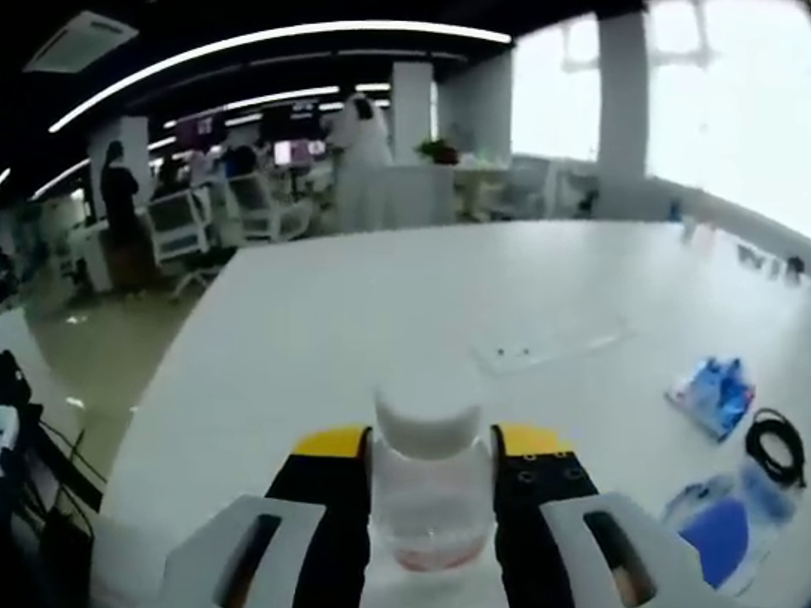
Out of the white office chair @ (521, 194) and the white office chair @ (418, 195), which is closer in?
the white office chair @ (418, 195)
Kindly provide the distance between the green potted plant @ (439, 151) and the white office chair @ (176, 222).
about 267.0 centimeters
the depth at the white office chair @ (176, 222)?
about 185.2 centimeters
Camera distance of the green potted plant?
about 320.8 centimeters
